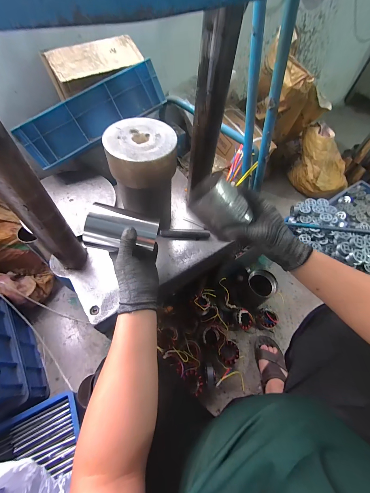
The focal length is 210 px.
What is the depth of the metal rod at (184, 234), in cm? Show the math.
Edge pixels: (159, 234), (210, 234)
Actual size ~ 14.7 cm
Size in pixels = 210 - 159 = 51 px
Distance = focal length * actual size / size in pixels = 210 * 14.7 / 51 = 60.5 cm
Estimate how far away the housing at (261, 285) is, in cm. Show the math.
Edge pixels: (248, 283), (278, 283)
Actual size ~ 12.5 cm
Size in pixels = 278 - 248 = 30 px
Distance = focal length * actual size / size in pixels = 210 * 12.5 / 30 = 87.5 cm
